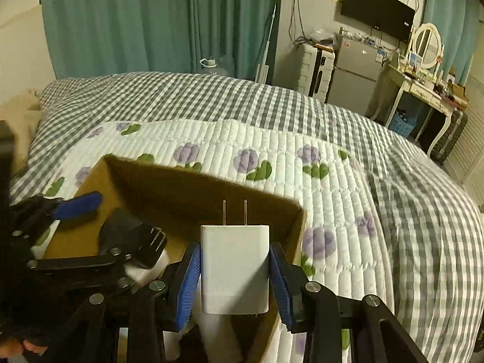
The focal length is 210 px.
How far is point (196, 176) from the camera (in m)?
0.181
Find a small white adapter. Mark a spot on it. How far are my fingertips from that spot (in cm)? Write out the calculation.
Where the fingertips would meet: at (236, 250), depth ≈ 12.9 cm
Small white adapter: at (234, 251), depth ≈ 11.0 cm
Forward = object depth - fingertip depth = 11.0 - 12.9 = -1.9 cm
Right of the fingertips ≈ -0.1 cm
Down from the fingertips ≈ -0.4 cm
Straight-line distance = √(forward² + right² + down²) = √((-1.9)² + (-0.1)² + (-0.4)²) = 1.9 cm
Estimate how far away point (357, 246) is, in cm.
21.3
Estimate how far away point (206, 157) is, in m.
0.331
